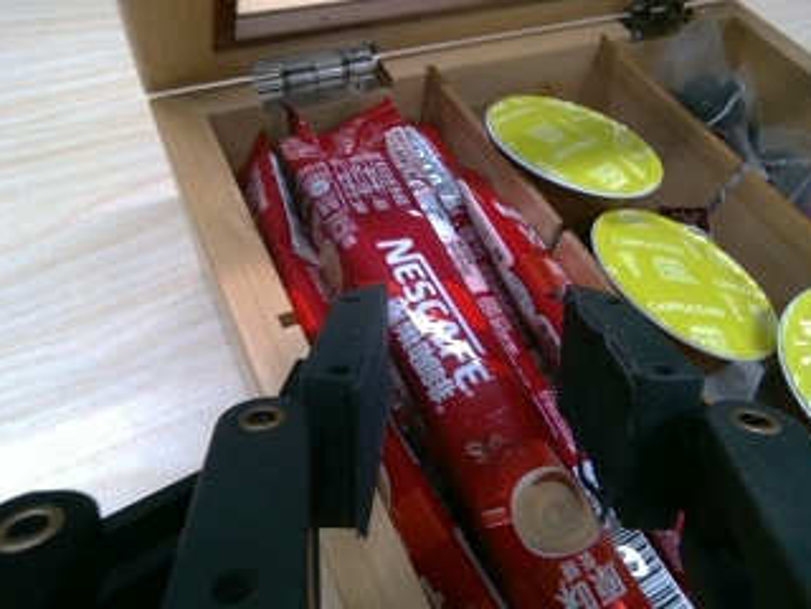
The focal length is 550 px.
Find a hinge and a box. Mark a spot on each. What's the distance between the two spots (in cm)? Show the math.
Hinge: pixel (312, 77), depth ≈ 15.5 cm
Box: pixel (472, 54), depth ≈ 17.3 cm
Gap in the image plane ≈ 4.9 cm
Depth gap = 17.3 − 15.5 = 1.8 cm
Straight-line distance = √(gap in the image plane² + depth gap²) = √(4.9² + 1.8²) = 5.2 cm
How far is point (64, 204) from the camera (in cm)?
21.3
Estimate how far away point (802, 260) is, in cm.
15.4
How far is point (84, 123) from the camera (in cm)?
24.0
